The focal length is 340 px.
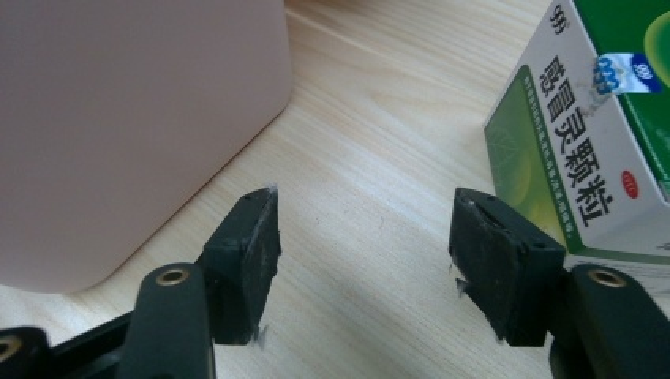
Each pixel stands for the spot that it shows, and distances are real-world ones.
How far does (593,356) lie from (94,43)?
128 millimetres

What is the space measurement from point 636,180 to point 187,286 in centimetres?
10.5

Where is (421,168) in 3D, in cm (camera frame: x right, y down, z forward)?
(4.2, -1.0, 16.8)

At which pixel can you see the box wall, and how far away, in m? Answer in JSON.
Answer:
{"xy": [125, 119], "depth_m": 0.111}

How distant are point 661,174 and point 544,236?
3.5cm

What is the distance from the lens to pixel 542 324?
7.2cm

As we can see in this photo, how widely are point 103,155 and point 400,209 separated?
0.117m

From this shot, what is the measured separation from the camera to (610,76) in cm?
9.5

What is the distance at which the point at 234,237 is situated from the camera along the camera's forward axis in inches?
2.83

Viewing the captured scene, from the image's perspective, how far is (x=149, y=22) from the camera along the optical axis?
0.326 feet

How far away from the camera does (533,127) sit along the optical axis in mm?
131

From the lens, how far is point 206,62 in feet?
0.408

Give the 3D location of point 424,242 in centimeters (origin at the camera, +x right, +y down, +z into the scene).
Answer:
(3.9, 2.3, 15.0)

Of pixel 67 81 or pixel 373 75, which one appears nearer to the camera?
pixel 67 81

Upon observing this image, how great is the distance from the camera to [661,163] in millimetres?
80

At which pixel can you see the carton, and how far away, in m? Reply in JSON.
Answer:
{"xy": [601, 135], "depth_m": 0.096}

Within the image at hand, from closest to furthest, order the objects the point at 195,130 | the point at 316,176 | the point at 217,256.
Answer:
1. the point at 217,256
2. the point at 195,130
3. the point at 316,176

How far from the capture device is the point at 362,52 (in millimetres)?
208
